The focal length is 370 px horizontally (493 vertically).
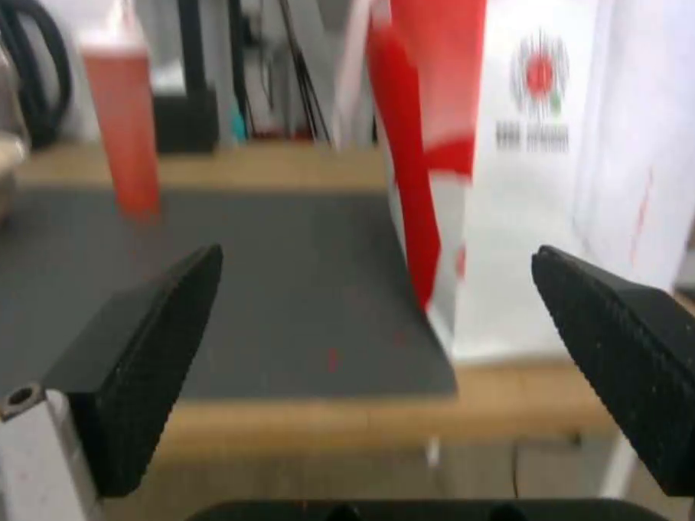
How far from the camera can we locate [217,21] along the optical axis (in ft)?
3.934

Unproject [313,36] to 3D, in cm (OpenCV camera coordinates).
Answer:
(-26.1, -129.1, 283.2)

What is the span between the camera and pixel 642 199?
0.301m

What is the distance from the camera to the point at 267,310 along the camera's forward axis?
0.383 meters

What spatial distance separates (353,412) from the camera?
0.285m

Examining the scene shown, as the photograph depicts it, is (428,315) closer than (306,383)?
No

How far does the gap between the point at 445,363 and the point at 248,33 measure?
6.412ft

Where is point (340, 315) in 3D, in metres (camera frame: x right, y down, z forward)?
(-0.007, 0.042, 0.380)

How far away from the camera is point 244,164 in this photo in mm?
751

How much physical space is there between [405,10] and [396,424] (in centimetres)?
24.9

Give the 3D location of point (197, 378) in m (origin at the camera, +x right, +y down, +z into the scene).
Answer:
(-0.125, 0.074, 0.308)

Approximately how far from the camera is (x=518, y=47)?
268 mm

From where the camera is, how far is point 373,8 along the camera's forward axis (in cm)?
32.2

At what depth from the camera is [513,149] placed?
0.284 meters

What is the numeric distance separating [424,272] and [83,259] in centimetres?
40.4

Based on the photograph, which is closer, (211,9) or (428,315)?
(428,315)

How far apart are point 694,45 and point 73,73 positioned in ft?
3.318

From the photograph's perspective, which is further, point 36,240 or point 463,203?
point 36,240

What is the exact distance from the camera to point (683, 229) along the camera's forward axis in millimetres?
312

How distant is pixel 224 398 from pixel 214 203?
35.2 cm

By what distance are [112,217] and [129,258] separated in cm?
12.4

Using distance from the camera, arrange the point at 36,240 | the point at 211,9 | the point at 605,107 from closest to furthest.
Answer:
the point at 605,107 < the point at 36,240 < the point at 211,9

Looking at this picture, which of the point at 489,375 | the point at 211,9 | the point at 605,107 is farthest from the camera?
the point at 211,9
